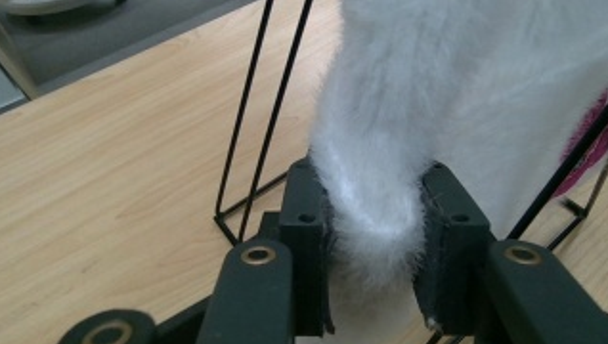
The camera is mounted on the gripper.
At what distance from the camera does the spot at x=190, y=257 appear? Answer: 27.6 centimeters
So is the spot at x=564, y=312 further from the camera than 3.9 centimeters, would you say? Reply YES or NO. Answer: YES
Which has more distance from the camera: the spot at x=239, y=201 or the spot at x=348, y=113? Answer: the spot at x=239, y=201
From this vantage point, how far off is the spot at x=194, y=203? Answer: 30.2 centimeters
Can you tell how far the spot at x=222, y=155 is from the camera? Answer: 32.9 centimeters
Is it more than 90 centimeters from the camera to the spot at x=88, y=52? Reply YES or NO. Answer: YES
how far the spot at x=222, y=155 from the spot at x=88, y=52 Answer: 142.3 centimeters
Kindly provide the distance between the spot at x=239, y=201 and the spot at x=190, y=257. Answer: 5.1 centimeters
